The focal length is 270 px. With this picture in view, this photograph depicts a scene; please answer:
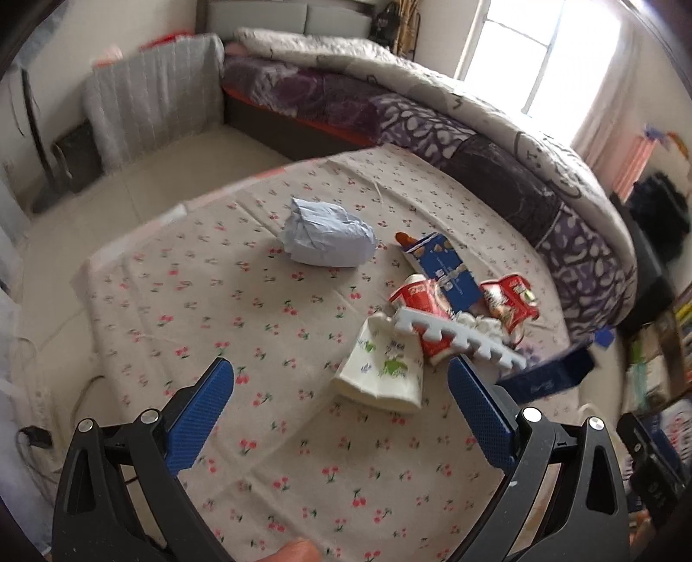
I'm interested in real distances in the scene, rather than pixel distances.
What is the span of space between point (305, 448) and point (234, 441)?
0.06 m

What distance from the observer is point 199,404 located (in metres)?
0.08

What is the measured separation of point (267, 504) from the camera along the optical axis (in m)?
0.16

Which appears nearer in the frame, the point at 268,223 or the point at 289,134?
the point at 268,223

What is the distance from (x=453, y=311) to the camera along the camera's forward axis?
0.29 meters

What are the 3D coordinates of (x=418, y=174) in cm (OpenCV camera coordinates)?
(15.5, -22.3, 48.1)

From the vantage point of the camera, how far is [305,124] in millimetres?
737

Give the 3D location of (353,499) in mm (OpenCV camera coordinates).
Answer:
(11, 183, 174)

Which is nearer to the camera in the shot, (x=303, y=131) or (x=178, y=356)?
(x=178, y=356)

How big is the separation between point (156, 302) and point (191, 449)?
24.0cm

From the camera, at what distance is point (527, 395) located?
205mm

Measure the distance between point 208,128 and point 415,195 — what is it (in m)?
1.17

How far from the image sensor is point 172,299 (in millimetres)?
252

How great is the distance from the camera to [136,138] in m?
0.78

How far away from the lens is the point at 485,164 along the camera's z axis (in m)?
0.47

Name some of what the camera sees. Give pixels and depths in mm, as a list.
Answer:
- crumpled pale-blue wad (327, 238): 271 mm
- red-and-white carton (426, 309): 254 mm
- blue snack box (445, 263): 306 mm
- white floral carton (383, 371): 223 mm
- white toothed foam strip (458, 340): 221 mm
- cherry-print tabletop (268, 466): 181 mm

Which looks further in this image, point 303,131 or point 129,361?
point 303,131

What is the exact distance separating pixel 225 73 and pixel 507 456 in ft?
4.59
